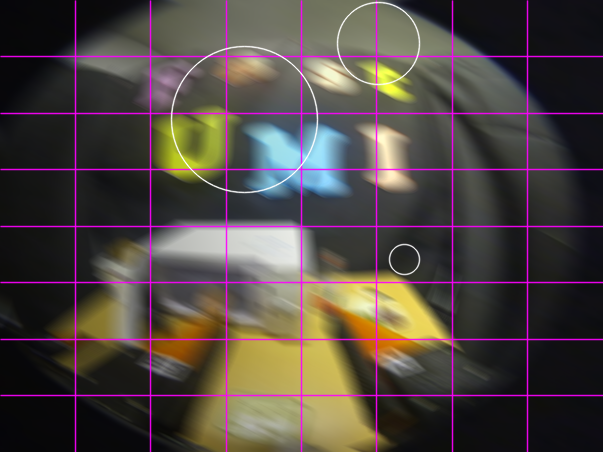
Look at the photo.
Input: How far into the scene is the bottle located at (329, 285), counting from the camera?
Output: 50.7 cm
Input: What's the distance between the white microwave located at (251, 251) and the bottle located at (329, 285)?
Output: 23.4 cm
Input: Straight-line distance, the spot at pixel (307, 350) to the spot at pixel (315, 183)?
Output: 62.2 cm
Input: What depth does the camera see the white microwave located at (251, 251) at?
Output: 42.8 cm
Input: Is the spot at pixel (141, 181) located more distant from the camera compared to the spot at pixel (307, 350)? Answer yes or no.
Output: Yes
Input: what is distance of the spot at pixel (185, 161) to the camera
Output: 68.7 cm
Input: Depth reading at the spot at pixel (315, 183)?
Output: 73.9 cm
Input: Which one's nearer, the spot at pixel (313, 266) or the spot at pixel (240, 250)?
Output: The spot at pixel (240, 250)
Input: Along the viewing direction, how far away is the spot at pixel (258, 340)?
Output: 41.3 cm
